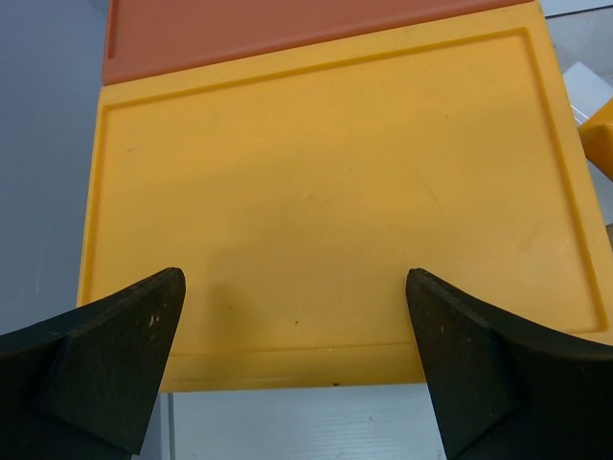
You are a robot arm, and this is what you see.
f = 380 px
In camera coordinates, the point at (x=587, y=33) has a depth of 0.395 m.
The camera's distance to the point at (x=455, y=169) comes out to 0.161 m.
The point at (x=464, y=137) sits 0.163 m from the camera.
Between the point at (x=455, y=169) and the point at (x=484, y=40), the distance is 0.066 m.
